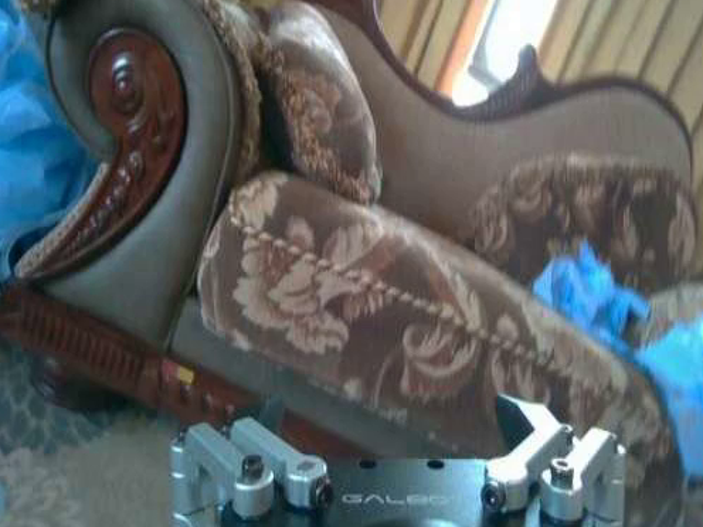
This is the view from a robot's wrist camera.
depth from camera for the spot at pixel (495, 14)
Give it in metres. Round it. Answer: 2.33 metres.
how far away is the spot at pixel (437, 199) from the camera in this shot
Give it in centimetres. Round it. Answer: Estimated at 151 centimetres.
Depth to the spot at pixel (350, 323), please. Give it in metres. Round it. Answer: Somewhere near 0.75 metres.
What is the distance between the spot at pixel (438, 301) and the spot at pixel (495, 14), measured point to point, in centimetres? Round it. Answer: Estimated: 194 centimetres.
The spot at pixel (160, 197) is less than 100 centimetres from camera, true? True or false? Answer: true
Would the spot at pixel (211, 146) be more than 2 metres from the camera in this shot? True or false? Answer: false
